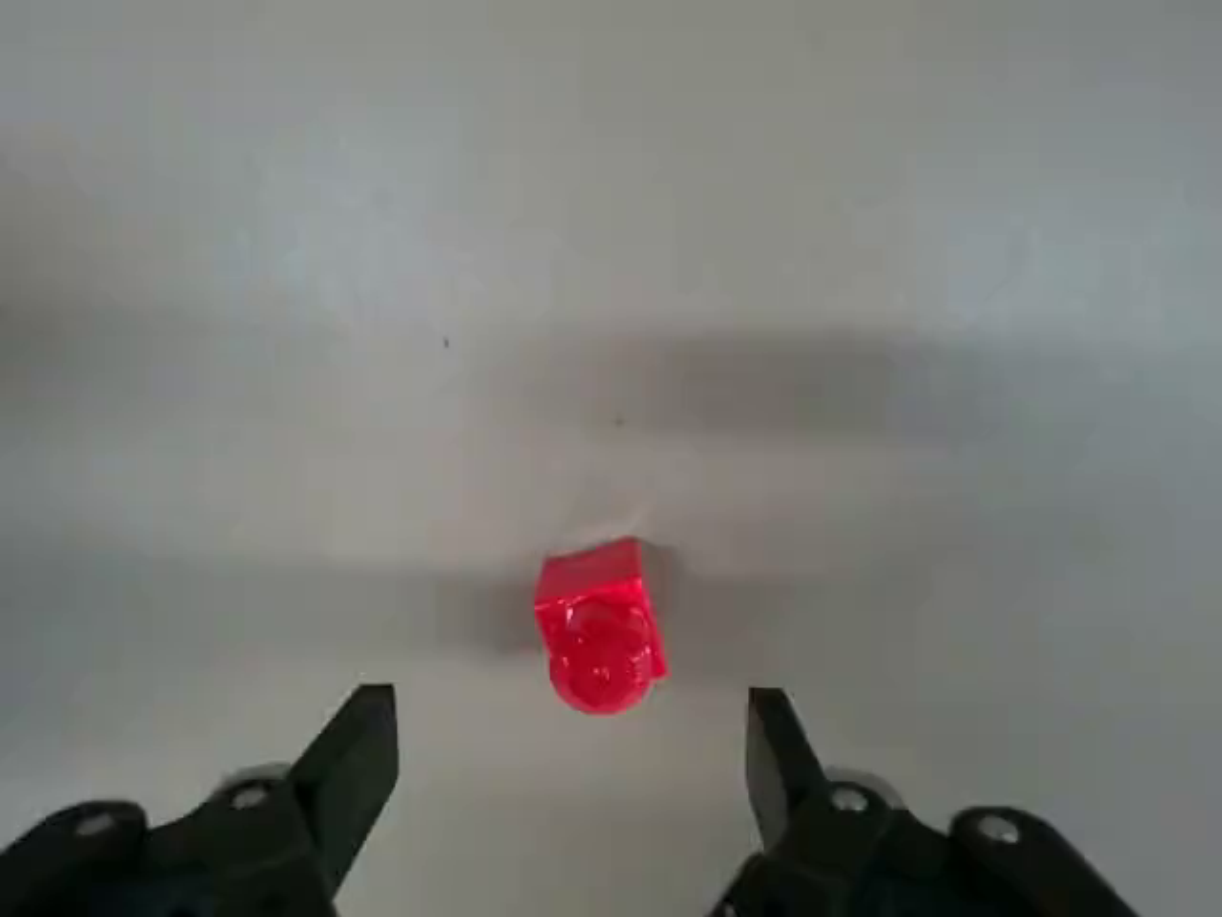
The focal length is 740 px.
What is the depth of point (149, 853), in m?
0.098
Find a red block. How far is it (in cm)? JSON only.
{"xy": [592, 593], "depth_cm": 20.3}
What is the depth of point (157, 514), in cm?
23.1
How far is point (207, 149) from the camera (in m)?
0.210
